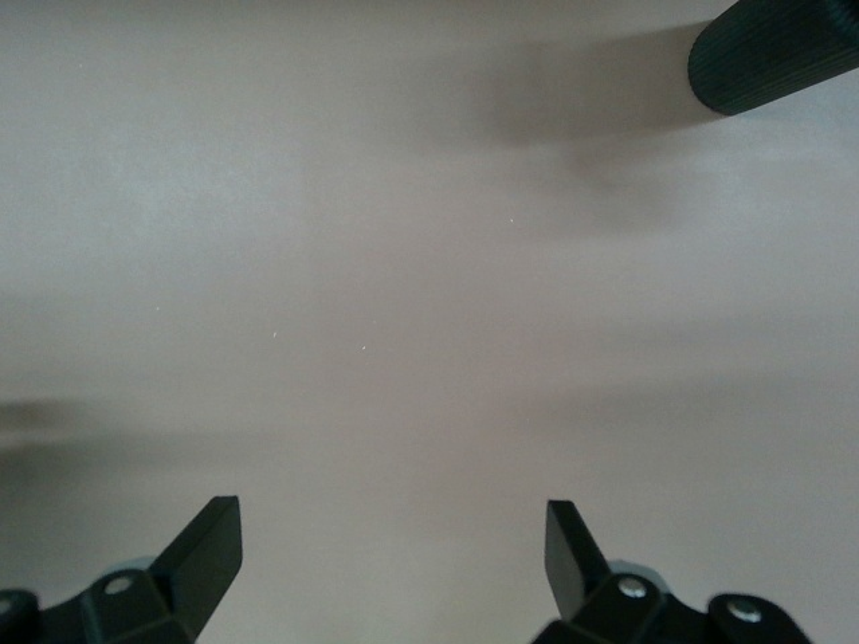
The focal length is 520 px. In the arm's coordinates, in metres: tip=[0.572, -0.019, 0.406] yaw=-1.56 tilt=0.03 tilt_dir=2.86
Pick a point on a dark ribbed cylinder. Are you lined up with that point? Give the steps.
Dark ribbed cylinder: pixel (765, 50)
Where the gripper would land: (422, 326)
Offset right in the image ~ 0.266 m
Offset up in the image ~ 0.230 m
Image right, in the arm's axes = (cos(yaw), sin(yaw)) = (cos(-1.56), sin(-1.56)) = (0.011, -1.000)
Image up, in the arm's axes = (-sin(yaw), cos(yaw)) = (1.000, 0.011)
Move = offset right * image right + offset up * image up = 0.266 * (0.011, -1.000) + 0.230 * (1.000, 0.011) = (0.233, -0.263) m
Goal = tip + move = (0.572, -0.019) + (0.233, -0.263) = (0.805, -0.282) m
Length of the move = sqrt(0.233**2 + (-0.263)**2) = 0.351 m
Lined up (within 0.02 m)? 0.351 >= 0.02, so no
